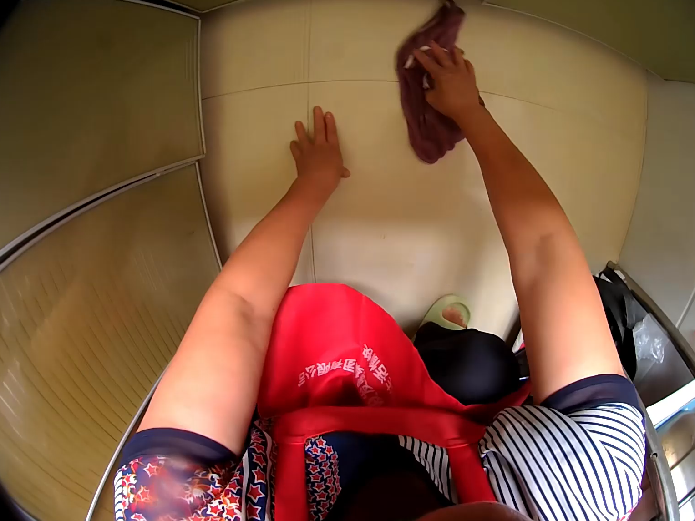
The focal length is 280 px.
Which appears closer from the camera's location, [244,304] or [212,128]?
[244,304]

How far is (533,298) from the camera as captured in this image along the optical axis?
217 mm

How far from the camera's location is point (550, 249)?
0.220 m

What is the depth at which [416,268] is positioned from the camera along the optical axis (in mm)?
574

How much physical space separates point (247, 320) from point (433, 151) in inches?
15.89

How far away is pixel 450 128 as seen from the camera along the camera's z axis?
41.9 centimetres

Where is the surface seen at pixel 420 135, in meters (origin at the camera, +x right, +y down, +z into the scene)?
(0.126, -0.221, 0.447)

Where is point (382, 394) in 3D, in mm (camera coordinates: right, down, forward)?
(50, 199, 381)

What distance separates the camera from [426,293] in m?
0.592

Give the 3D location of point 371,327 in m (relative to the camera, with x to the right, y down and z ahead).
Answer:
(0.036, 0.100, 0.409)

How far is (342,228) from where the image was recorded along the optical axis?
57.8cm

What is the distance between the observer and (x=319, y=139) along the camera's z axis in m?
0.453

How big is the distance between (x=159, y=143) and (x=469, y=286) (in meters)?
0.830

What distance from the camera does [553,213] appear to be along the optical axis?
23.0 cm

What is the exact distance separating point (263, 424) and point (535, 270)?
325mm

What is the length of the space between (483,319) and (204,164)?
0.747m

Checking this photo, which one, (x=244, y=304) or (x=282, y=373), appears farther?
(x=282, y=373)

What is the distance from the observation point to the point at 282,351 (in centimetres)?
37.3

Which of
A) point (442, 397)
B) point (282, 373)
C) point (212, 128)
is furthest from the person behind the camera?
point (212, 128)

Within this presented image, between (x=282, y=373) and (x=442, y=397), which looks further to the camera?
(x=282, y=373)

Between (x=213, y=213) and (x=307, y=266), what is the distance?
0.256 m

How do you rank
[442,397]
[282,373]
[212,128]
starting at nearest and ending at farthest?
1. [442,397]
2. [282,373]
3. [212,128]

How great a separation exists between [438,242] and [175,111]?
713 mm
